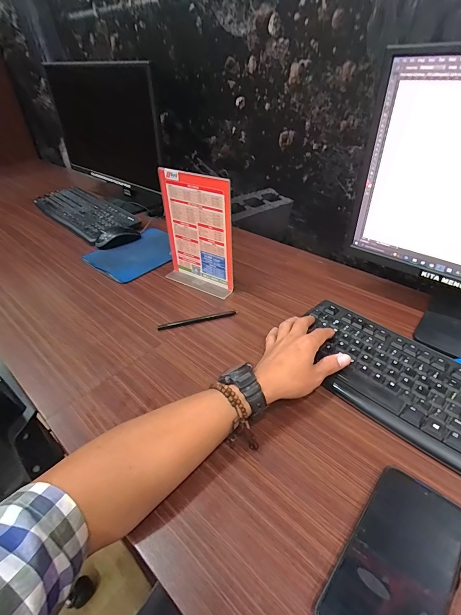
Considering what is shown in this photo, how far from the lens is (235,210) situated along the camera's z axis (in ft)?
2.850

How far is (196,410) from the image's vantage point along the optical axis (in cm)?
34.2

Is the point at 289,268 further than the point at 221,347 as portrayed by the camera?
Yes

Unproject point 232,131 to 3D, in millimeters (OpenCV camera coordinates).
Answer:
(4, -422, 780)

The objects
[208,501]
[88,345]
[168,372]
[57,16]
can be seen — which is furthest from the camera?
[57,16]

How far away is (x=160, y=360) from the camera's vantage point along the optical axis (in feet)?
1.634

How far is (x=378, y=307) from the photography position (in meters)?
0.607

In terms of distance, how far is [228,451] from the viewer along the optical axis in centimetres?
37.3

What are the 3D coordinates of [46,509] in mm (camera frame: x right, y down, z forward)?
(-153, 168, 271)

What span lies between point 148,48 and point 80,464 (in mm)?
971

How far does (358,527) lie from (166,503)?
18.8cm

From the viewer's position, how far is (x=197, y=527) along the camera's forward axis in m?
0.316

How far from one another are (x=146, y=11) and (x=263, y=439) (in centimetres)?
100.3

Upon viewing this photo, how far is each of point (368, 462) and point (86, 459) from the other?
0.965 ft

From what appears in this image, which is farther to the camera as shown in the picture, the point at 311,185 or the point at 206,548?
the point at 311,185

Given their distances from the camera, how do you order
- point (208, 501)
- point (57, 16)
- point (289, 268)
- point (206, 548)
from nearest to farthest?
point (206, 548)
point (208, 501)
point (289, 268)
point (57, 16)

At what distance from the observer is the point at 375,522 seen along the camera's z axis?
303 mm

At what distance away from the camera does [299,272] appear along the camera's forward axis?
67.8 cm

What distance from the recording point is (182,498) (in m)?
0.338

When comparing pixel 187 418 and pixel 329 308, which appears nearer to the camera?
pixel 187 418

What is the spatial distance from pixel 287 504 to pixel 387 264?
51.9 cm

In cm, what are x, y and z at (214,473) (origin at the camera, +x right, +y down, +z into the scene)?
(-1.8, 18.2, 35.6)

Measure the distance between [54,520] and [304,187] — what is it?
0.698m
